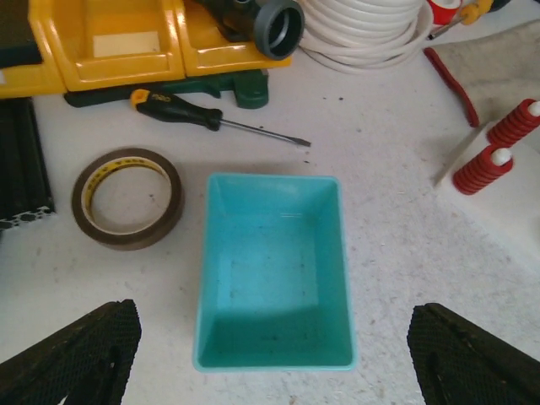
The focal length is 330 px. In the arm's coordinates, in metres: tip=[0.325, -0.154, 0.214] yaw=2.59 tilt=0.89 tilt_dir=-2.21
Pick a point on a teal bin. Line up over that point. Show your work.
Teal bin: at (275, 278)
Going straight down, the gripper lands at: (254, 347)
Offset right in the picture ≈ 0.017 m
Offset up in the picture ≈ 0.059 m
Picture right, in the arm's axes = (cos(yaw), sin(yaw)) = (cos(2.59), sin(2.59)) = (-0.852, 0.524)
Picture up, in the arm's axes = (-sin(yaw), cos(yaw)) = (-0.524, -0.852)
Move = offset right × picture right + offset up × picture up = 0.017 × (-0.852, 0.524) + 0.059 × (-0.524, -0.852) = (-0.045, -0.041) m
New position = tip + move = (0.325, -0.154) + (-0.045, -0.041) = (0.280, -0.195) m
Distance to move = √((-0.045)² + (-0.041)²) = 0.061 m
Lined up already (within 0.02 m)? 0.061 ≥ 0.02, so no
